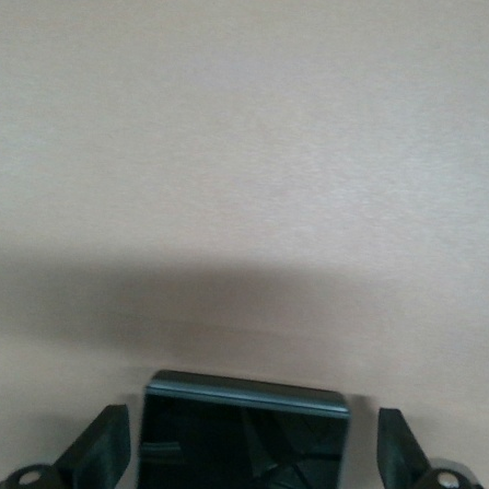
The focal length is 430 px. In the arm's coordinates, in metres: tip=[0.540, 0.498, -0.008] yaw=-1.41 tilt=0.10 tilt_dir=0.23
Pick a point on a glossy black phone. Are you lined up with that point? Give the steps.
Glossy black phone: pixel (243, 454)
Where the gripper would land: (257, 417)
Gap right in the picture ≈ -0.004 m
Gap up in the picture ≈ -0.007 m
Picture right, in the arm's axes = (cos(yaw), sin(yaw)) = (cos(-1.41), sin(-1.41)) = (0.160, -0.987)
Picture up, in the arm's axes = (-sin(yaw), cos(yaw)) = (0.987, 0.160)
Move = gap right × picture right + gap up × picture up = -0.004 × (0.160, -0.987) + (-0.007) × (0.987, 0.160) = (-0.008, 0.003) m
New position = tip + move = (0.540, 0.498) + (-0.008, 0.003) = (0.532, 0.501) m
Length of the move = √((-0.008)² + 0.003²) = 0.009 m
Lined up (within 0.02 m)? 0.009 < 0.02, so yes
